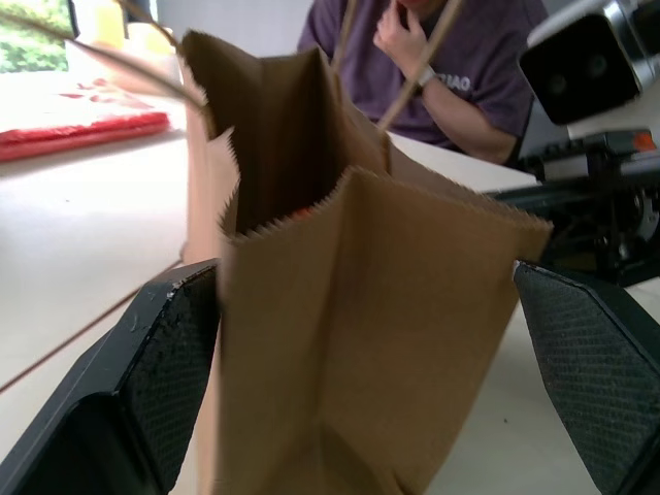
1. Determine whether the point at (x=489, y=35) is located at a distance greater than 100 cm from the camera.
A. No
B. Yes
A.
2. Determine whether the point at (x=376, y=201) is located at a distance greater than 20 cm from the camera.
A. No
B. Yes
A.
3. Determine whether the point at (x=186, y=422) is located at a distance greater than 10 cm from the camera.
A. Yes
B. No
B.
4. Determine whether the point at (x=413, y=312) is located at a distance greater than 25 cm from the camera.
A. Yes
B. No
B.
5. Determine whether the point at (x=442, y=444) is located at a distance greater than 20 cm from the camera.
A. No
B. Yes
A.
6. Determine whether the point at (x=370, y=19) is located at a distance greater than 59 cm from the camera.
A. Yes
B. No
A.
